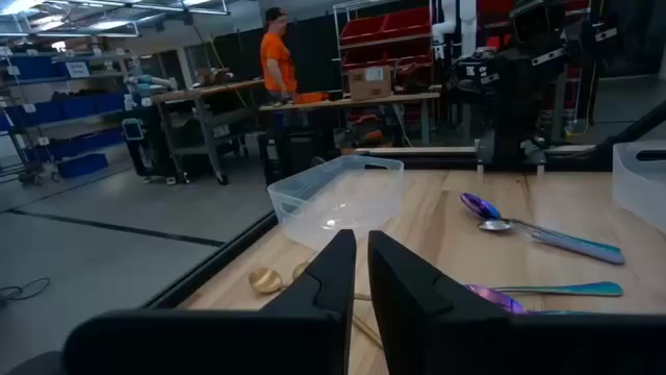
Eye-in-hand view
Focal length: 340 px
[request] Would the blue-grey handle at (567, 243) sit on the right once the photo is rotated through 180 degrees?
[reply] no
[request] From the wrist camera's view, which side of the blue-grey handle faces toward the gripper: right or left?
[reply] left
